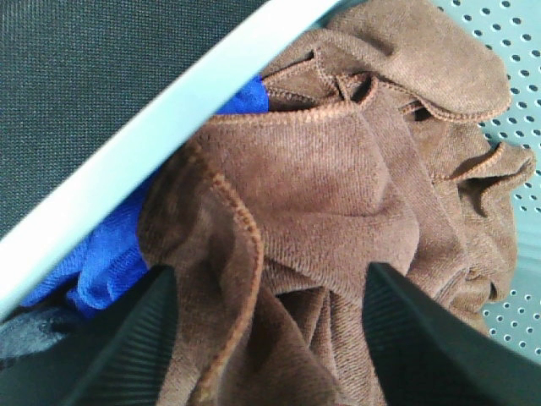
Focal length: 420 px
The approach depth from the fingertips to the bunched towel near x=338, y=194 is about 57 millimetres.
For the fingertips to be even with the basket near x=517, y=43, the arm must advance 115 millimetres.
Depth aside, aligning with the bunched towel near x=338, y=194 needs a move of 30 millimetres right and 7 millimetres up.
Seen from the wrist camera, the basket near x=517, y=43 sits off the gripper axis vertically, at 64 millimetres up.
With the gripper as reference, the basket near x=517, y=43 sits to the right.
